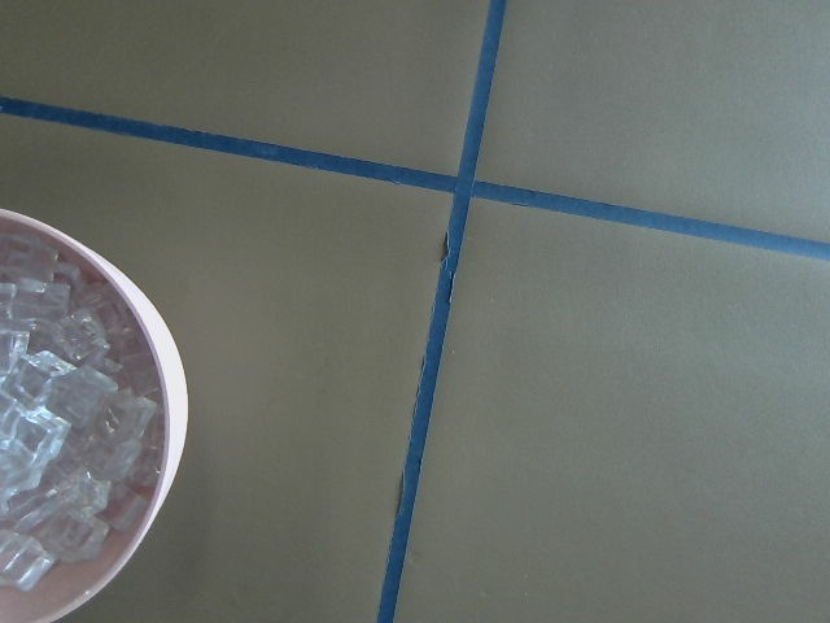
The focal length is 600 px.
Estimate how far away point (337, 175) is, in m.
0.37
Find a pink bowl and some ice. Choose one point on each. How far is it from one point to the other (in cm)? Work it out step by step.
Pink bowl: pixel (68, 584), depth ≈ 30.0 cm
Ice: pixel (23, 558), depth ≈ 30.9 cm
Difference across the image ≈ 3.0 cm
Depth difference = 30.9 - 30.0 = 0.9 cm
Distance = √(difference across the image² + depth difference²) = √(3.0² + 0.9²) = 3.1 cm
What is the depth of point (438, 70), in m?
0.37
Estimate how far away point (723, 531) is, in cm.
37.1
